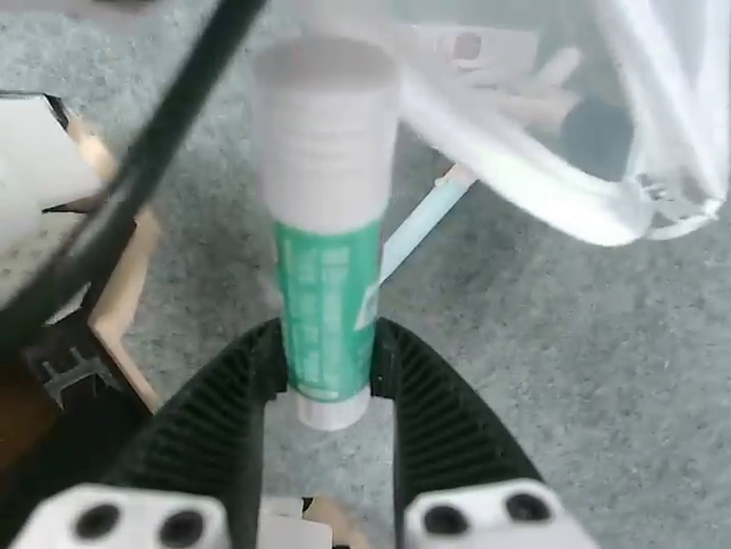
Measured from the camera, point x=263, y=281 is 25.0 cm away.
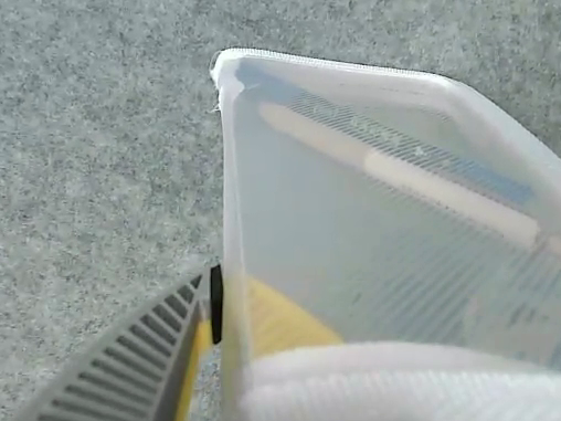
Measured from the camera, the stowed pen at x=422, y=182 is 23.5 cm away.
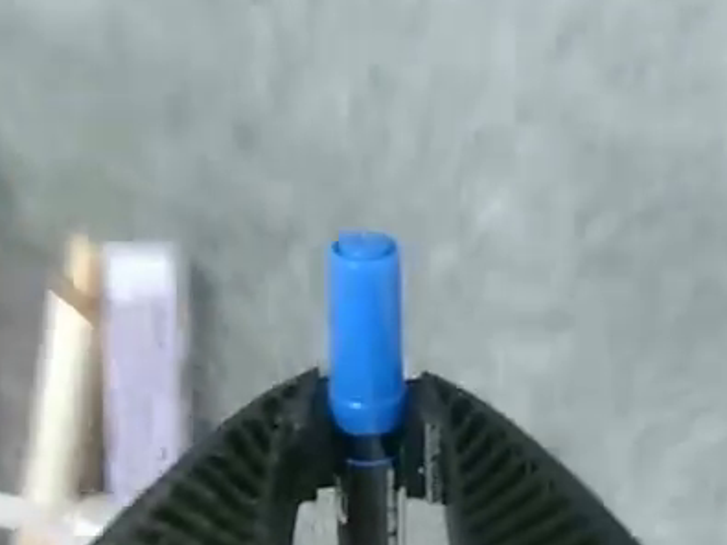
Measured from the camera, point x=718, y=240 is 18.8 cm away.
